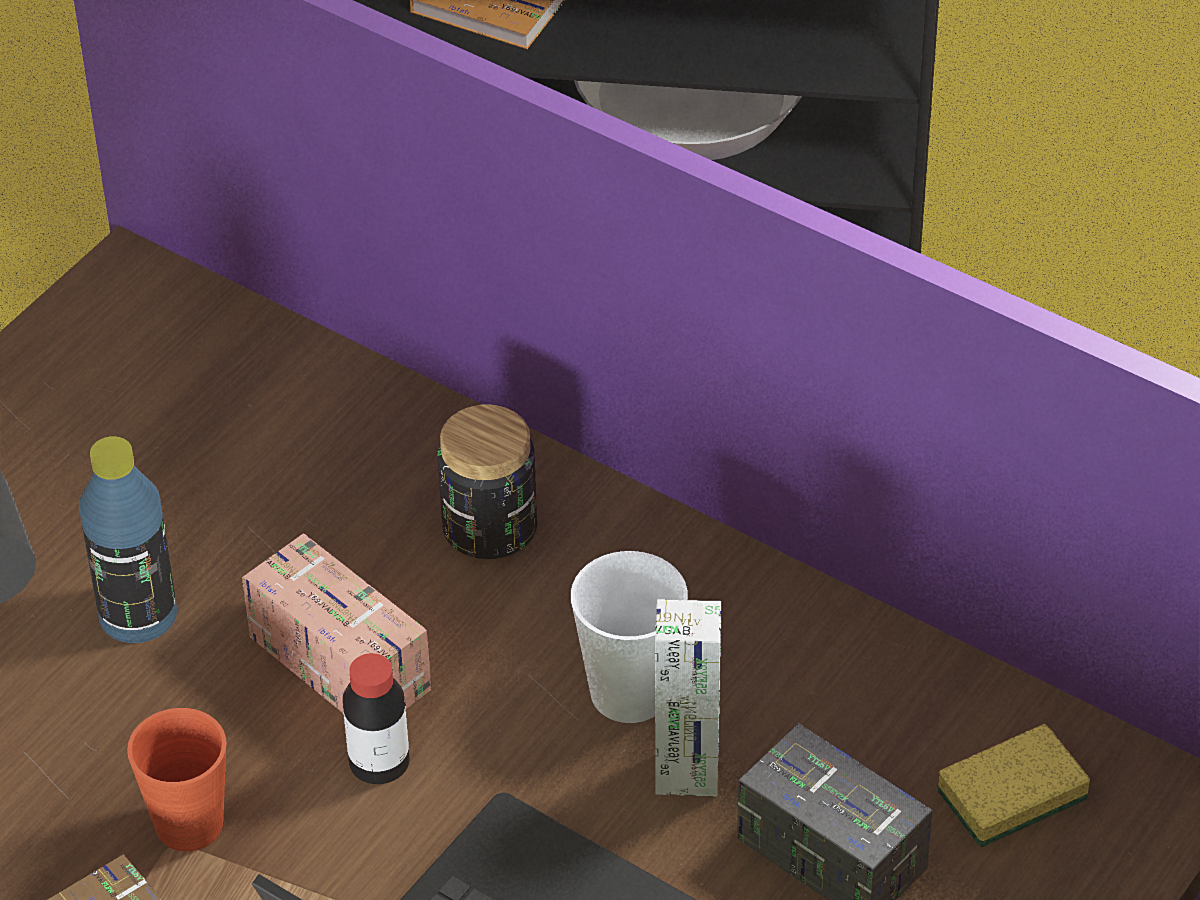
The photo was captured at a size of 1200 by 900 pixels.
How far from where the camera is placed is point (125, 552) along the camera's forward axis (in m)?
2.573

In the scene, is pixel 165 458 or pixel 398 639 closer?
pixel 398 639

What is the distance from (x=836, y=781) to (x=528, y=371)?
45.8cm

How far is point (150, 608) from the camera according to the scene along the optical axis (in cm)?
262.4

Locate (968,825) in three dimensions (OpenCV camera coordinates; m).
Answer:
(0.260, 0.265, 2.515)

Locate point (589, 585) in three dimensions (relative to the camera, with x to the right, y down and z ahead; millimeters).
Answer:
(-8, 97, 2556)

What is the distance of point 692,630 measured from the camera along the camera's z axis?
2424 mm

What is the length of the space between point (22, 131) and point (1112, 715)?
201.1cm

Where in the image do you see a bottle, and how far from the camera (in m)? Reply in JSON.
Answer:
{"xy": [375, 721], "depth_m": 2.502}

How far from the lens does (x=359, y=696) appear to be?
98.29 inches

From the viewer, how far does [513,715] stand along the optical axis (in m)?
2.595

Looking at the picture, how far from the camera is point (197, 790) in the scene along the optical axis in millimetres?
2455

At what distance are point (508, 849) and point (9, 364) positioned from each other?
0.639 metres

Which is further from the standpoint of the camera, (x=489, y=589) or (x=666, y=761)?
(x=489, y=589)

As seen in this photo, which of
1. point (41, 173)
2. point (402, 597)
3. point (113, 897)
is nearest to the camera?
point (113, 897)

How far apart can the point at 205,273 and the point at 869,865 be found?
828mm

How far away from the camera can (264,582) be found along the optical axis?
2.594 meters

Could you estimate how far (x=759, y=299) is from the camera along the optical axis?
252.3 cm
